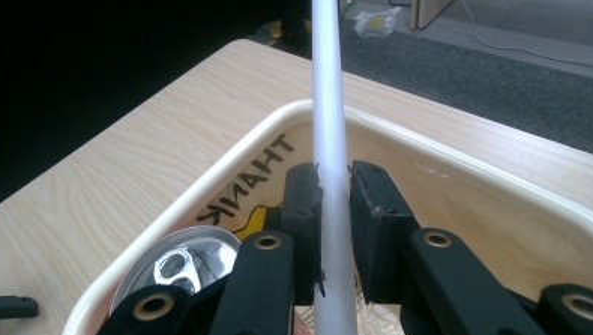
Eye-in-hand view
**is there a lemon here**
no

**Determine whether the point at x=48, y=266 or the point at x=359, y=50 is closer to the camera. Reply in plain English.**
Between the point at x=48, y=266 and the point at x=359, y=50, the one more in the foreground is the point at x=48, y=266.

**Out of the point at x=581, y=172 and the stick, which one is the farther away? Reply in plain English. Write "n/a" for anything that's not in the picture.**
Of the point at x=581, y=172 and the stick, the one with the larger depth is the point at x=581, y=172.

